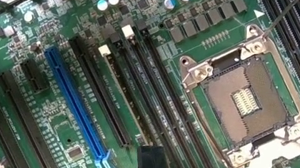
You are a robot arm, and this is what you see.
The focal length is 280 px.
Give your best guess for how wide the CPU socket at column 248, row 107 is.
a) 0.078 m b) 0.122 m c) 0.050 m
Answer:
a
